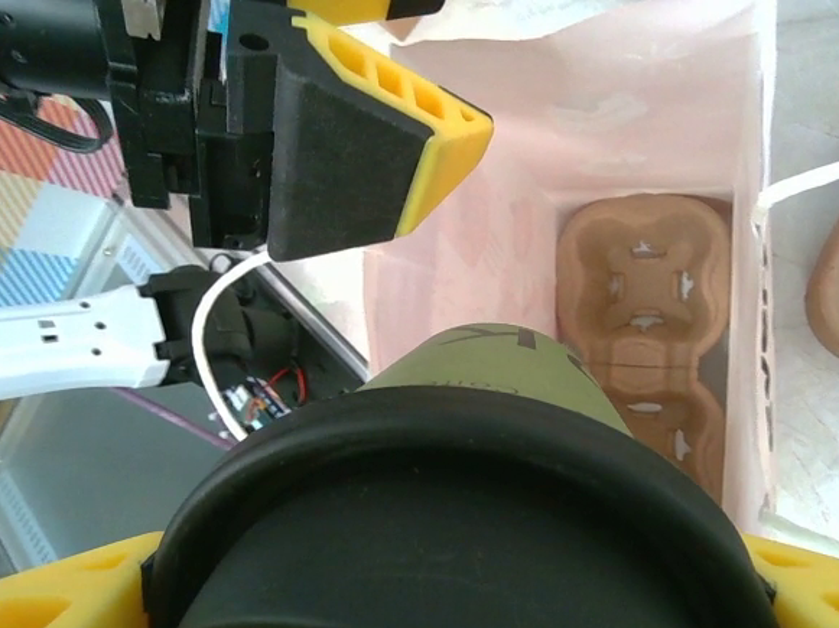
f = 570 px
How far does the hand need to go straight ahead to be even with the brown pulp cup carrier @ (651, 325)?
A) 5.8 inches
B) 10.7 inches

B

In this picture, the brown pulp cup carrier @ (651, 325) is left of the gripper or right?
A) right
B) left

A

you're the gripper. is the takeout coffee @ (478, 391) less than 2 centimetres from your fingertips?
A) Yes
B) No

B

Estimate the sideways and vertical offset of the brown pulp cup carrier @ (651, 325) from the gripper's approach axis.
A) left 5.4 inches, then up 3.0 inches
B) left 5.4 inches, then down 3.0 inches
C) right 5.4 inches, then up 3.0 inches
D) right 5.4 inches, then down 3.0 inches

D

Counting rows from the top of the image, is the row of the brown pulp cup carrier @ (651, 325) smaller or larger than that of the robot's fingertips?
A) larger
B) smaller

B

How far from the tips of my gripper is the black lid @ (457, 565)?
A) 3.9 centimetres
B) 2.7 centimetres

A

